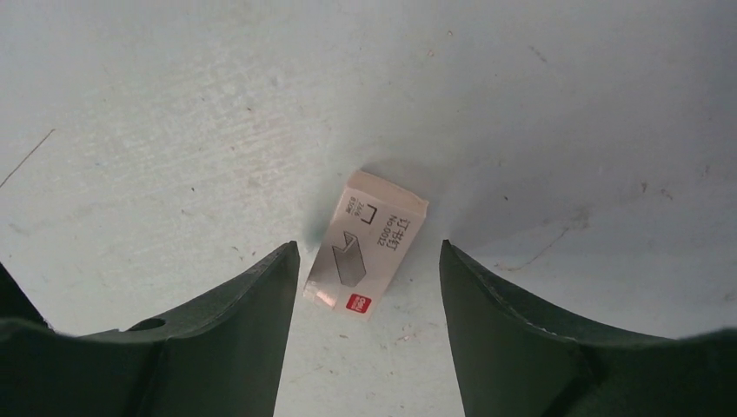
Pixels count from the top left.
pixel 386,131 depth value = 13.6 centimeters
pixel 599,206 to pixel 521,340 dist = 9.3 centimeters
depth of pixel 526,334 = 6.7 centimeters
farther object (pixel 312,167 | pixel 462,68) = Pixel 312,167
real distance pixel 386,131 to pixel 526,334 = 8.8 centimeters
